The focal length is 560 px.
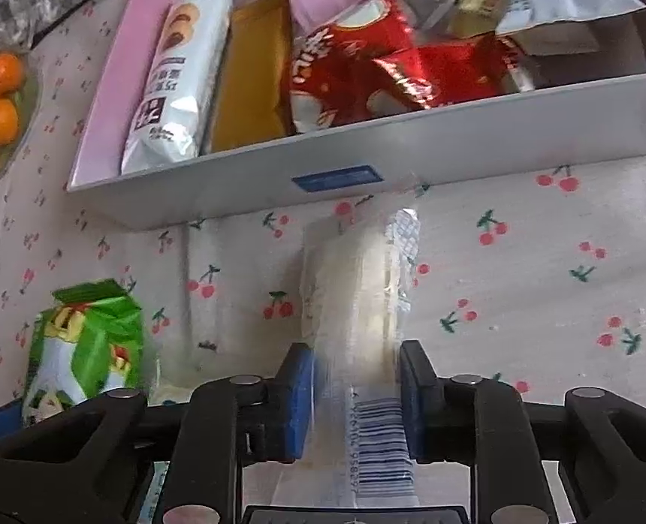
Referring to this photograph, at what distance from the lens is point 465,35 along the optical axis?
182mm

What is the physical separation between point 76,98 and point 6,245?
0.367ft

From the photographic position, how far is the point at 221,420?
82 millimetres

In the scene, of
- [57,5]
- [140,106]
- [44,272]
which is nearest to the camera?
[140,106]

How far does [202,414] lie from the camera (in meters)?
0.084

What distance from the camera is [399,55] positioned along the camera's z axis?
6.68 inches

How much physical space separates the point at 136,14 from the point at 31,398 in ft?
0.665

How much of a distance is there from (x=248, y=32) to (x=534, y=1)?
0.504ft

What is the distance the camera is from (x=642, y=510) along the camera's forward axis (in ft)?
0.177

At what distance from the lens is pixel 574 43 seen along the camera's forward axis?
15.8 centimetres

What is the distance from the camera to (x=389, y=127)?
16.6 cm

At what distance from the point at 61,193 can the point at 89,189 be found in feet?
0.390

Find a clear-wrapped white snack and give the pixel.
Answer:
(356, 287)

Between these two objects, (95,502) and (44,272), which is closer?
(95,502)

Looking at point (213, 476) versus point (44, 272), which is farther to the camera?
point (44, 272)

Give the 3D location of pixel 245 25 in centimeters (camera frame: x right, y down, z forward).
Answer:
(-4.1, -11.9, 26.5)

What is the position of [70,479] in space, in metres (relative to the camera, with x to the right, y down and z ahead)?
(-0.033, 0.029, 0.065)

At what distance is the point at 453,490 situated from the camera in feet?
0.481
